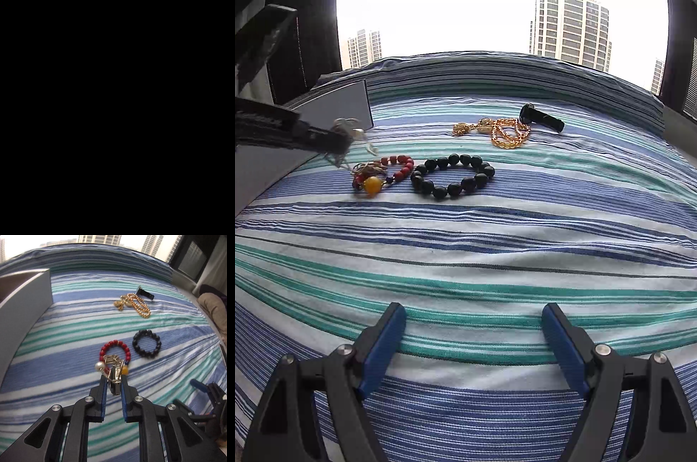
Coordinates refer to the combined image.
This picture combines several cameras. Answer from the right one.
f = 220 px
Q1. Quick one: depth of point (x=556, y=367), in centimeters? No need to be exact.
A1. Point (x=556, y=367) sits 9 centimeters from the camera.

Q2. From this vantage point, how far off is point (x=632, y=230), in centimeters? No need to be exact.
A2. The camera is separated from point (x=632, y=230) by 15 centimeters.

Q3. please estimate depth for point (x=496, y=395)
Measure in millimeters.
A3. The estimated depth of point (x=496, y=395) from the camera is 81 millimeters.

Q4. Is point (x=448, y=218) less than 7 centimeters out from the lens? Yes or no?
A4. no

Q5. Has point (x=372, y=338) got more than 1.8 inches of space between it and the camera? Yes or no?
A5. yes

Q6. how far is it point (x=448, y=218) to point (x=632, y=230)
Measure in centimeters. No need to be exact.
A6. Measured point to point, point (x=448, y=218) and point (x=632, y=230) are 16 centimeters apart.

